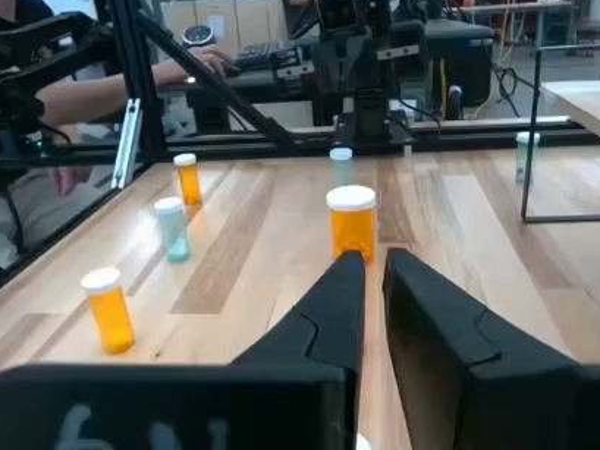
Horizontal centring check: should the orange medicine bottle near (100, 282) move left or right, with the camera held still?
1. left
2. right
2
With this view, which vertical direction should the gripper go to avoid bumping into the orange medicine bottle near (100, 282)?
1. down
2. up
2
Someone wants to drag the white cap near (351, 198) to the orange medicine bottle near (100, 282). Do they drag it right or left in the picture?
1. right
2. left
2
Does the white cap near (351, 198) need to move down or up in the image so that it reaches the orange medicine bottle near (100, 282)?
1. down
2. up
1
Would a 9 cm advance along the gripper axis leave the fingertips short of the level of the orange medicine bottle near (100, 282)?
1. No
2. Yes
2
